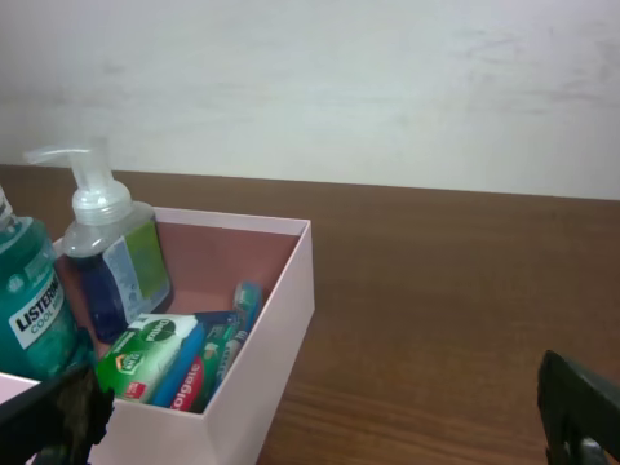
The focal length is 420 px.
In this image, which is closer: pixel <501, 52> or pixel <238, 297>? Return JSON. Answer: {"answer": "pixel <238, 297>"}
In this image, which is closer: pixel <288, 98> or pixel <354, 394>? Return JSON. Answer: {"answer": "pixel <354, 394>"}
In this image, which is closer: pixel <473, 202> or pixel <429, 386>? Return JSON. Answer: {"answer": "pixel <429, 386>"}
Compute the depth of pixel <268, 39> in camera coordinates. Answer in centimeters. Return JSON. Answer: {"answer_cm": 57.3}
